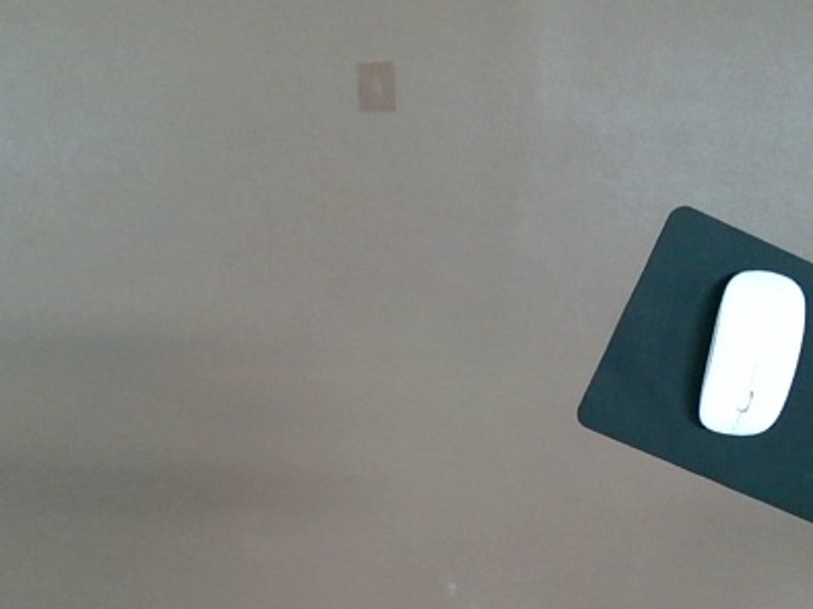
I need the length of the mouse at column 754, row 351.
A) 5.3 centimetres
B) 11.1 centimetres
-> B
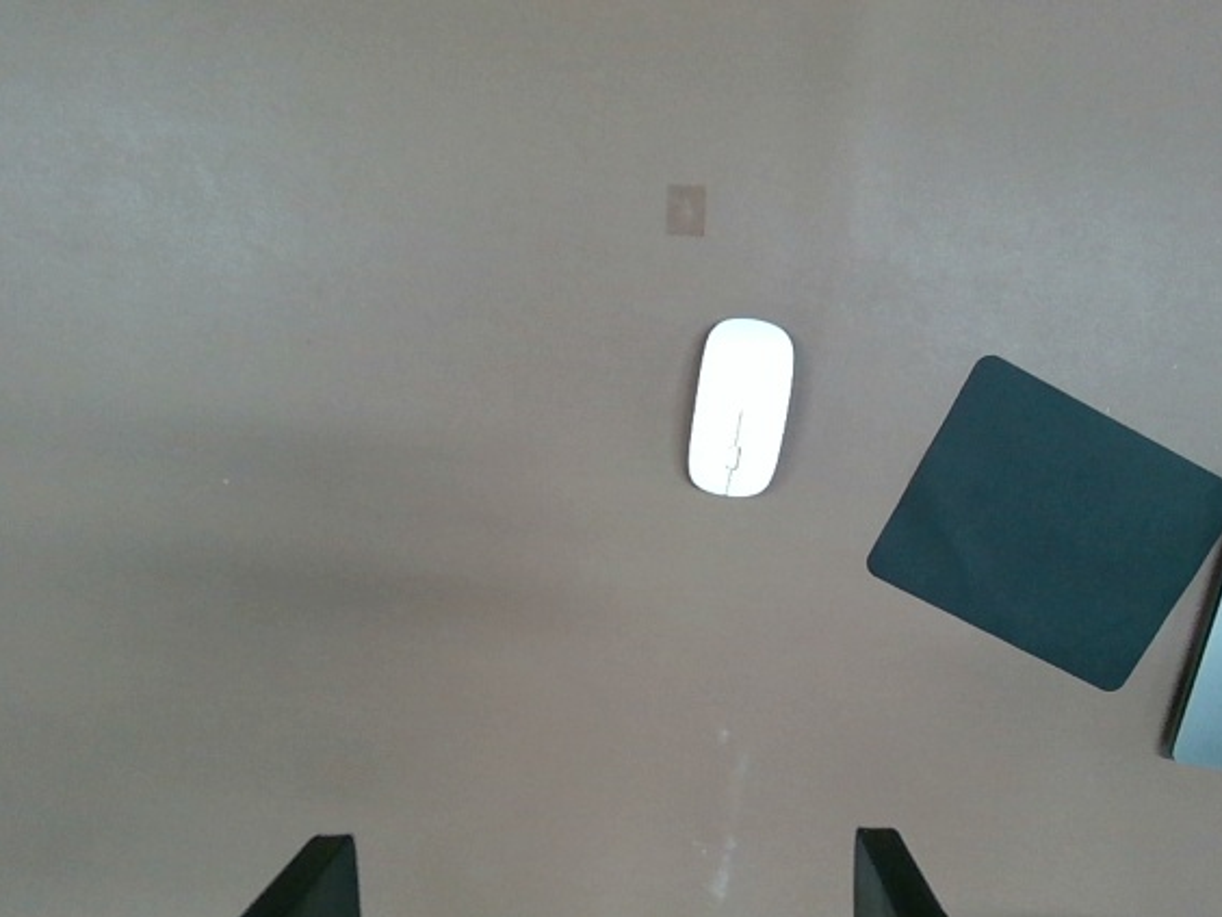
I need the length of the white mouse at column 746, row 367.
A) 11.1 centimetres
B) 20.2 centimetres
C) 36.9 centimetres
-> A
